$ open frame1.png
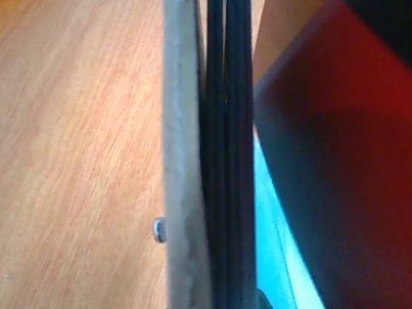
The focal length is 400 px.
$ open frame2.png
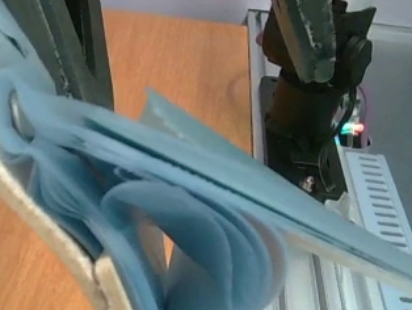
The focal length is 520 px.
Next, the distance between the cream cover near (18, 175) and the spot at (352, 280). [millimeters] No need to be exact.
It's about 377 millimeters.

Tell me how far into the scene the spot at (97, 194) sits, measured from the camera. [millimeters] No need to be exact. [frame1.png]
I'd say 319 millimeters.

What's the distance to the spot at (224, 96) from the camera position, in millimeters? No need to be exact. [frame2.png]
That's 587 millimeters.

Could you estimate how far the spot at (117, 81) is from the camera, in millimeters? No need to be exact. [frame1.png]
Close to 373 millimeters.

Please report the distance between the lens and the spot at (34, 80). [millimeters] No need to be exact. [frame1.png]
Roughly 361 millimeters.

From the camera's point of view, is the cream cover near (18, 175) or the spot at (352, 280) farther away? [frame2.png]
That would be the spot at (352, 280).

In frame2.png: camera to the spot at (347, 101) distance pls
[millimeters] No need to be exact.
It's about 504 millimeters away.

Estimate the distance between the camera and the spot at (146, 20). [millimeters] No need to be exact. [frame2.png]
It's about 723 millimeters away.

